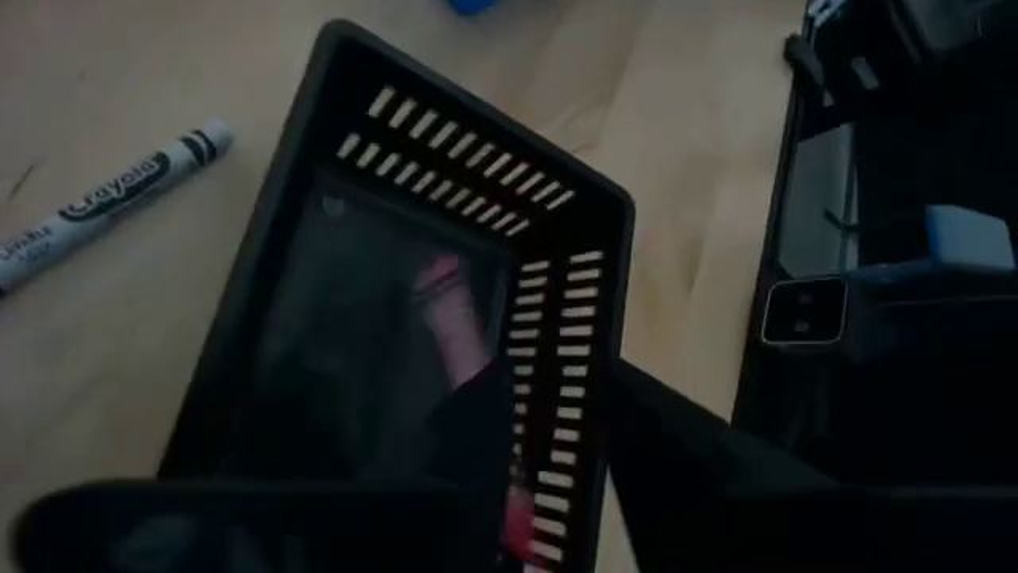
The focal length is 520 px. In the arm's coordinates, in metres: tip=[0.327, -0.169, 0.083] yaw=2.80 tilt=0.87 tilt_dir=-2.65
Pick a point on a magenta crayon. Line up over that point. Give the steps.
Magenta crayon: pixel (450, 311)
Spot straight below the gripper: (388, 397)
Offset right in the image ≈ 0.022 m
Offset up in the image ≈ 0.032 m
Image right, in the arm's axes = (cos(yaw), sin(yaw)) = (cos(2.80), sin(2.80)) = (-0.942, 0.335)
Image up, in the arm's axes = (-sin(yaw), cos(yaw)) = (-0.335, -0.942)
Move = offset right × image right + offset up × image up = 0.022 × (-0.942, 0.335) + 0.032 × (-0.335, -0.942) = (-0.031, -0.023) m
Target = tip + move = (0.327, -0.169) + (-0.031, -0.023) = (0.296, -0.192) m
Length of the move = √((-0.031)² + (-0.023)²) = 0.039 m
Already lined up (within 0.02 m)? 0.039 ≥ 0.02, so no
